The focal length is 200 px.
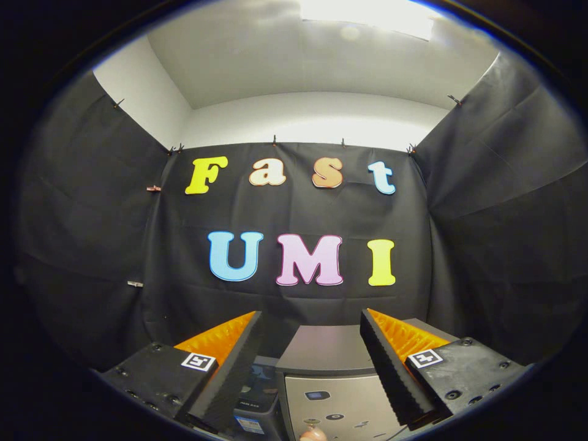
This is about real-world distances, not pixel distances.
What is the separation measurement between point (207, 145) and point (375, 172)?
1490 millimetres

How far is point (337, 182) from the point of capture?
47.93 inches

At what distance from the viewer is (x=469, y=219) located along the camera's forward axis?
0.649 m

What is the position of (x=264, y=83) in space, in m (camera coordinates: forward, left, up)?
(1.772, 0.392, 1.811)

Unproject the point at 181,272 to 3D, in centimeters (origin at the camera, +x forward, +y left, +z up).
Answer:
(100.6, 66.6, -33.7)

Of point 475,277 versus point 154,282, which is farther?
point 154,282

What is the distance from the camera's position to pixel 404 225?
3.462ft

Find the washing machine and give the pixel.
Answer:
[338,391]

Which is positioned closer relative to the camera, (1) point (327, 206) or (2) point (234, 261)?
(2) point (234, 261)

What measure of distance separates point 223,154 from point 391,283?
147.4 centimetres

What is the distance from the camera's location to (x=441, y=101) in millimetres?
1496

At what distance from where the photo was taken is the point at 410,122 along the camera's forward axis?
1.550 m

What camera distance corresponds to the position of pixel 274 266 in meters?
1.020

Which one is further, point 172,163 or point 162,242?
point 172,163

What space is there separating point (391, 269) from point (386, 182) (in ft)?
2.092

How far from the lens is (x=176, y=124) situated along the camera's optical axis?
184.8 cm

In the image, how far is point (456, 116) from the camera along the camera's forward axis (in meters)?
0.607

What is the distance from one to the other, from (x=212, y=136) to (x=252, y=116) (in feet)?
1.486
